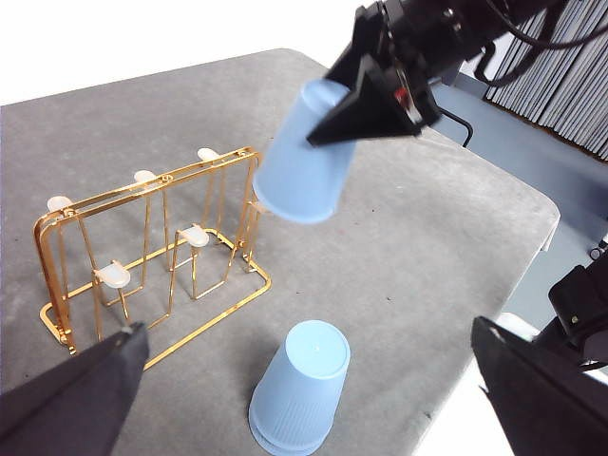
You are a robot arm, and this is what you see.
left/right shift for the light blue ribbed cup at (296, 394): Left 0.5 inches.
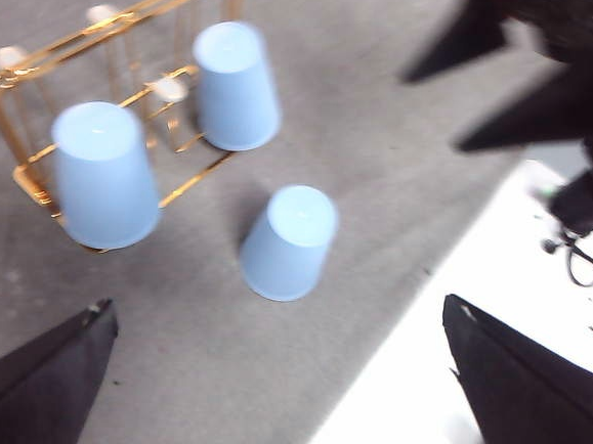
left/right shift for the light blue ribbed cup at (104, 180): Left 5.1 inches.
